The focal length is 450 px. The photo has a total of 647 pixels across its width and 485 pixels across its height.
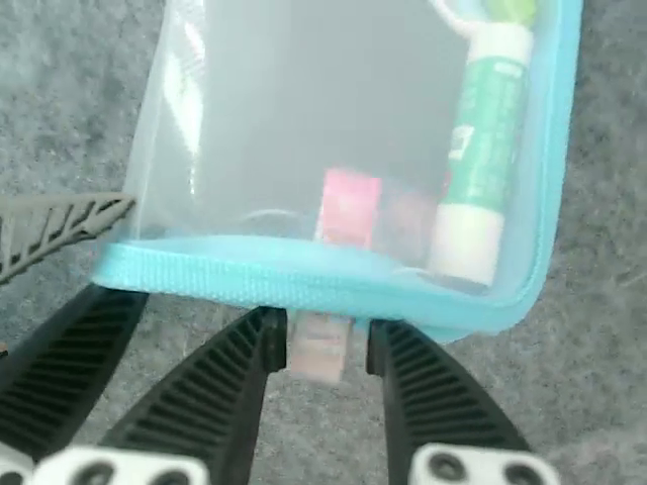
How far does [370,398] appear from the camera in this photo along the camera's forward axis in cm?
23.9

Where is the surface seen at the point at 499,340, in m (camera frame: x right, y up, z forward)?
(0.084, -0.049, 0.230)

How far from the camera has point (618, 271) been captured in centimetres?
22.0

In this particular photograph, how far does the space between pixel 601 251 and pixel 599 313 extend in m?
0.033

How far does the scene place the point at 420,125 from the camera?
0.650ft

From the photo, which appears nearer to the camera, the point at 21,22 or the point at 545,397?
the point at 21,22

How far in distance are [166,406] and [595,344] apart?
0.218 meters

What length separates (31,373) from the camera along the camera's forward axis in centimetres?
12.1

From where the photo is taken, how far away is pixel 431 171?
7.89 inches

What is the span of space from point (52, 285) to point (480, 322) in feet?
0.649

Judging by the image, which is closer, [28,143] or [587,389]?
[28,143]

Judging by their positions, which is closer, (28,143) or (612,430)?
(28,143)

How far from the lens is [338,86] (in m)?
0.194

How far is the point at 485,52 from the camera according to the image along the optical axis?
0.605 feet

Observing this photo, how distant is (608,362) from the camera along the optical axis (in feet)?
0.764

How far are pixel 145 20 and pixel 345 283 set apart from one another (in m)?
0.142

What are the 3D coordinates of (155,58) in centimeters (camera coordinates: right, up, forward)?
(-7.4, 7.7, 19.0)
